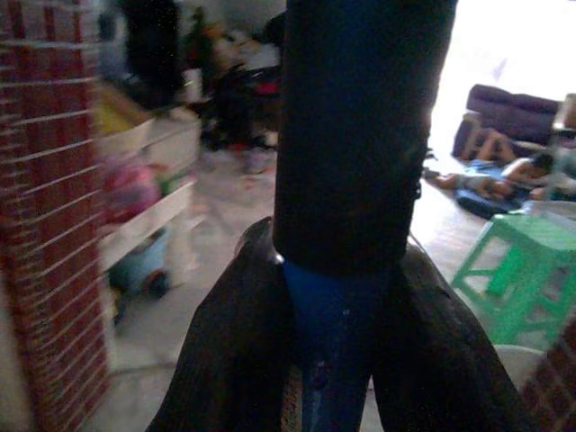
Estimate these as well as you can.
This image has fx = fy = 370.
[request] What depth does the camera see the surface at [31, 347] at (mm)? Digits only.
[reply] 651
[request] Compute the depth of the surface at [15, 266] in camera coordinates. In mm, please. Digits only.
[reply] 558
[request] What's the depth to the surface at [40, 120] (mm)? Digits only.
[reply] 523
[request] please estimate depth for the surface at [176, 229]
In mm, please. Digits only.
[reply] 1257
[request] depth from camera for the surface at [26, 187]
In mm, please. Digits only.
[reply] 528
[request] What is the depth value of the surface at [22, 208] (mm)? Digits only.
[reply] 530
